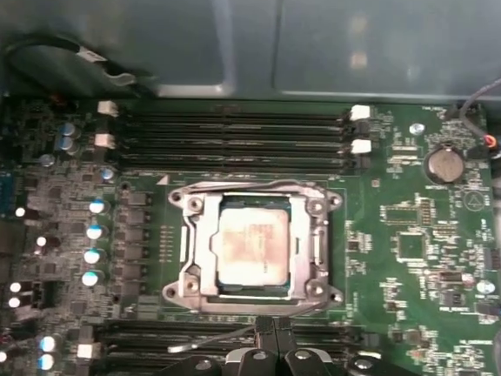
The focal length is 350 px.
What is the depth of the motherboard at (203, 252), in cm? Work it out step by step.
Actual span ≈ 28.1 cm
Edge pixels: (4, 252), (497, 252)
Span in the image = 497 - 4 = 493 px
Depth = focal length * actual span / span in the image = 350 * 28.1 / 493 = 19.9 cm
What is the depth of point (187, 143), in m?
0.210
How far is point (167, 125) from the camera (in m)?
0.213
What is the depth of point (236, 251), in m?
0.194
